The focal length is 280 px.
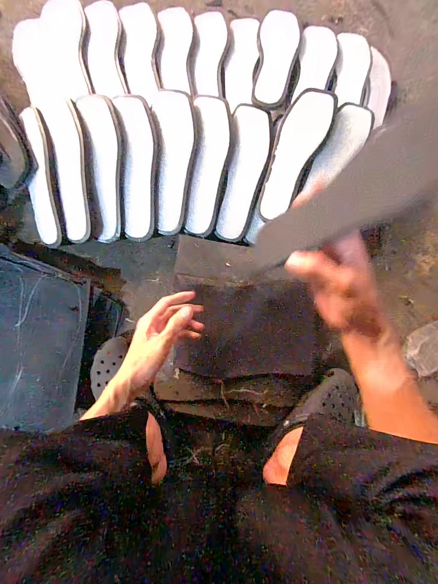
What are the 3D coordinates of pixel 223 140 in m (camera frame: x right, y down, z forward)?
(0.008, -0.286, 0.521)

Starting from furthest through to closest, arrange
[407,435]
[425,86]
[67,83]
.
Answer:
1. [425,86]
2. [67,83]
3. [407,435]

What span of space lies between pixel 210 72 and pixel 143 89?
0.139 metres

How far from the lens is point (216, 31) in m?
0.569

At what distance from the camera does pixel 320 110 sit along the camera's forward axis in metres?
0.504

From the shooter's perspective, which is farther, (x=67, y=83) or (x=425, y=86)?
(x=425, y=86)

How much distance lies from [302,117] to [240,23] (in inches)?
10.71

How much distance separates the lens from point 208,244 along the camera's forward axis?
552mm

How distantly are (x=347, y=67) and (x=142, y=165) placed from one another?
460 millimetres

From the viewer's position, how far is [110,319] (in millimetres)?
550

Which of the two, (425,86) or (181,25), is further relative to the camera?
(425,86)

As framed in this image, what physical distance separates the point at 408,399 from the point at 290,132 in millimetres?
473

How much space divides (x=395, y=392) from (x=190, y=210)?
439 millimetres

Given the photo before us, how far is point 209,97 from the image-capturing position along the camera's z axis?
20.66 inches

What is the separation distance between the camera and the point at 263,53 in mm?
549

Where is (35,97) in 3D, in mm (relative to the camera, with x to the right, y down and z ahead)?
(-351, -373, 530)

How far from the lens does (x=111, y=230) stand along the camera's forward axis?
533 mm

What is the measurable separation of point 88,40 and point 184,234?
1.382 ft

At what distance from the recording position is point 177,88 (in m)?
0.540

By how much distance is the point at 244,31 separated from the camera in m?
0.570

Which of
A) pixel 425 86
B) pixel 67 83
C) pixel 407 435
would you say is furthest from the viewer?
pixel 425 86

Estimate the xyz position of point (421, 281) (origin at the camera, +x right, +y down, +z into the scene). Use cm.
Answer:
(47.3, -2.4, 64.7)

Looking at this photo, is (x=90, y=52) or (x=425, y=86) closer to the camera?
(x=90, y=52)
